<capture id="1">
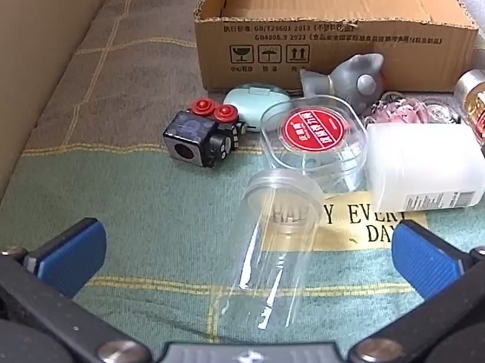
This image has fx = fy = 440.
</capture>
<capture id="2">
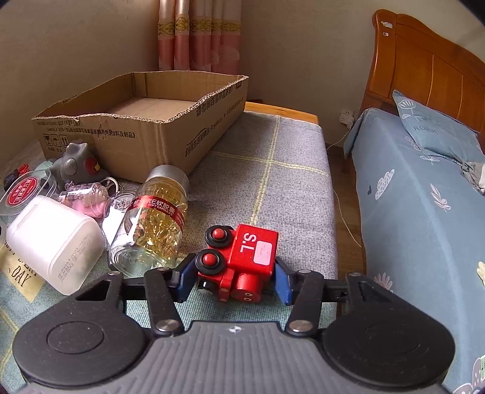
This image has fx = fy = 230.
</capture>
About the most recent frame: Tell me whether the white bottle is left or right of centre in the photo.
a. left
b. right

a

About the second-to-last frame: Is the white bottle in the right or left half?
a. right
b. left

a

